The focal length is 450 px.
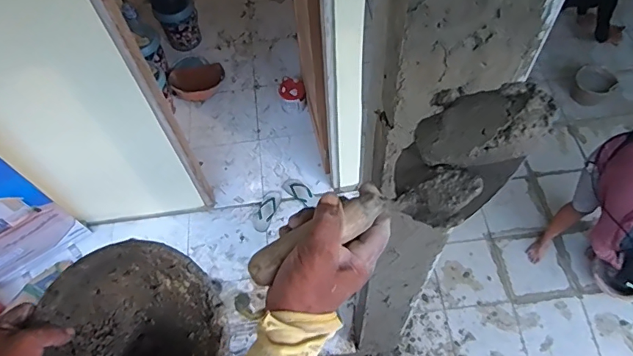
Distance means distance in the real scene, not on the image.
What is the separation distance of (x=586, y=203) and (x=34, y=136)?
2.935m

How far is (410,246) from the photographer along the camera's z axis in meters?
1.264

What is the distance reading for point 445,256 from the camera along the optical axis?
2845 millimetres

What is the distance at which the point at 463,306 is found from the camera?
8.918 ft

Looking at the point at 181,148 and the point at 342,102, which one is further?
the point at 181,148

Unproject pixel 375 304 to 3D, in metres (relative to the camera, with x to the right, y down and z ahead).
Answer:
(0.225, 0.479, 1.716)

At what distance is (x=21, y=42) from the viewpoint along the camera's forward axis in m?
1.884

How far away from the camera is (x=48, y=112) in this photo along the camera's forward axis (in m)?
2.222

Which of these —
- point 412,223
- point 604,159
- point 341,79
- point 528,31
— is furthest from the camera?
point 604,159

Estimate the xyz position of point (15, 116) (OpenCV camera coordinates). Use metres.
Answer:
(-1.438, -0.293, 2.159)

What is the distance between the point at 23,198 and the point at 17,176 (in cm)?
17.3

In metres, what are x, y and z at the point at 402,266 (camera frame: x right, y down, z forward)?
(0.266, 0.273, 1.392)

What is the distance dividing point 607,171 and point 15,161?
3.027 metres

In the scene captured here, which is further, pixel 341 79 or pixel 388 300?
pixel 341 79

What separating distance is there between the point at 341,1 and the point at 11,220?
6.943 feet

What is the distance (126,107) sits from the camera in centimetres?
241.4

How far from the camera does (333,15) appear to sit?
1.808 metres

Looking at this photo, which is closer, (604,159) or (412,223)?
(412,223)

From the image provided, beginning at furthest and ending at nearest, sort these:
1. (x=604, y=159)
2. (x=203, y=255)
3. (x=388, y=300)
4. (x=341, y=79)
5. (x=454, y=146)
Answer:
(x=203, y=255), (x=604, y=159), (x=341, y=79), (x=388, y=300), (x=454, y=146)

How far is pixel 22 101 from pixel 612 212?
284.6 cm

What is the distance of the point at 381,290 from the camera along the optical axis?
5.295ft

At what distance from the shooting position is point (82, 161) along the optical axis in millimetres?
2526

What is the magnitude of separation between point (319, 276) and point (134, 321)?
1.797 feet
